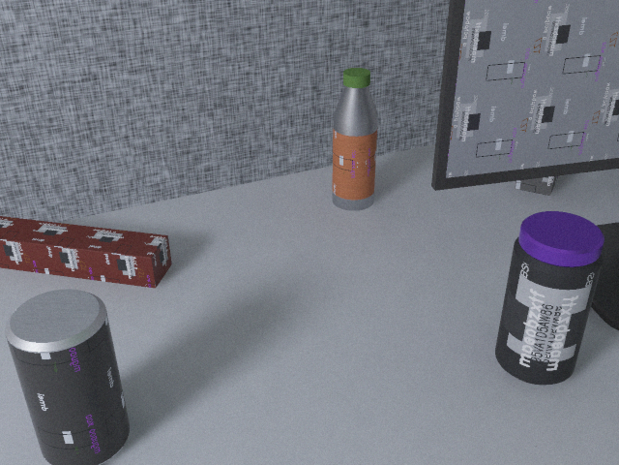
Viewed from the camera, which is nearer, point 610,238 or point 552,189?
point 610,238

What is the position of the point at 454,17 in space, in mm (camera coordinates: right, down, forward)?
(108, -160, 521)

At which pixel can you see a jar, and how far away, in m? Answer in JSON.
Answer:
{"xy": [548, 296], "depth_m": 0.529}

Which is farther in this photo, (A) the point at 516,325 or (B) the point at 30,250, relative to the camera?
(B) the point at 30,250

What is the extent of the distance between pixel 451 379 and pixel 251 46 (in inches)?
26.37

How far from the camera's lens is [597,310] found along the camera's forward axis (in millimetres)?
658

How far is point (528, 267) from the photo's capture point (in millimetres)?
530

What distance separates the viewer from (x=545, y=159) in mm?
607

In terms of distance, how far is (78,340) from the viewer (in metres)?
0.45

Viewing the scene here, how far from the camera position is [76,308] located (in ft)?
1.56

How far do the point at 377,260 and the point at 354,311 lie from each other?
92 mm

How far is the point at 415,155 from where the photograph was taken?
3.136 ft

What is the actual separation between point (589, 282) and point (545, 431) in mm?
121

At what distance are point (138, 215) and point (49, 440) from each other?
14.60 inches

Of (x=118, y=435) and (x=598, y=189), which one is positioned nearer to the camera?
(x=118, y=435)

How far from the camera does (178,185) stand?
1.14 metres

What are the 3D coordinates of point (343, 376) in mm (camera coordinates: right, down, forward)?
(29, 122, 592)

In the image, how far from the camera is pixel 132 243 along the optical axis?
2.303 feet
